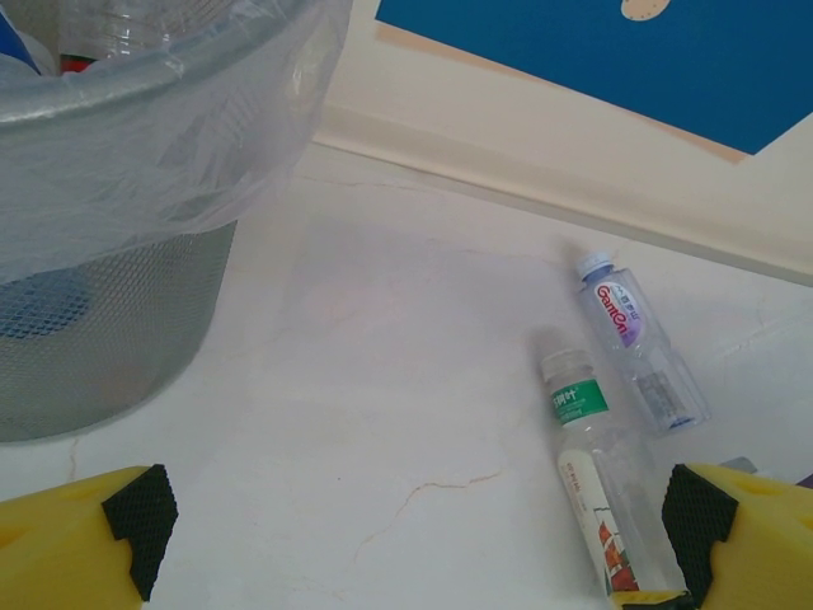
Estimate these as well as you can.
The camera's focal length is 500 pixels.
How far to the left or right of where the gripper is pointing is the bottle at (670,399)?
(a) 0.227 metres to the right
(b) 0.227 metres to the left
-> (a)
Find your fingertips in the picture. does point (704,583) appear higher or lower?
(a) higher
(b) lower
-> (b)
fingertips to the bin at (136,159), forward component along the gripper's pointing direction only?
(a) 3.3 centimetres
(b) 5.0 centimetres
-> (b)
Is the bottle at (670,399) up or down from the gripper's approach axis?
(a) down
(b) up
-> (a)
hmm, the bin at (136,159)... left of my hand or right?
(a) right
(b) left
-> (b)
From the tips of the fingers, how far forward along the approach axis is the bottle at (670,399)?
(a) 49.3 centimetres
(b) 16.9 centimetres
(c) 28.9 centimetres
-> (c)
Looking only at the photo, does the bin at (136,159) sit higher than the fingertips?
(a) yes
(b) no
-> (a)
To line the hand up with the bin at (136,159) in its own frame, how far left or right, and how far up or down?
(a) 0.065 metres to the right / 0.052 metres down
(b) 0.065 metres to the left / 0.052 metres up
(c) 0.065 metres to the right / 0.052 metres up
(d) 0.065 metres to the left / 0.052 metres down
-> (b)
